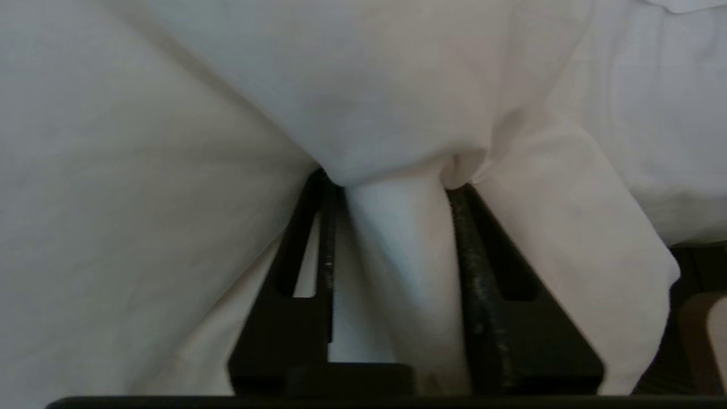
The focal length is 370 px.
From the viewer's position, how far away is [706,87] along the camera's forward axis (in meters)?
0.164

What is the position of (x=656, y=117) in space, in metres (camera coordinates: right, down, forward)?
(0.133, -0.041, 0.164)

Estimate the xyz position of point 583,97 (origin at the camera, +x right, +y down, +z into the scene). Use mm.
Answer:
(96, -49, 161)

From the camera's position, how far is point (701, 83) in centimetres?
16.3

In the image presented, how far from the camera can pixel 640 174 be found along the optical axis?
171mm

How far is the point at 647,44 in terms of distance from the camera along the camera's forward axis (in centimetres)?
15.9

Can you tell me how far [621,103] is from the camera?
16.2 centimetres

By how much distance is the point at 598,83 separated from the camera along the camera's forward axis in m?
0.160

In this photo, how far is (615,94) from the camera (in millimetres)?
161

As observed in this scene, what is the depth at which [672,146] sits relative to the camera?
168mm

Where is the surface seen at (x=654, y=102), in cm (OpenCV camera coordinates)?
(13.0, -4.8, 16.3)

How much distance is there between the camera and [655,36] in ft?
0.522
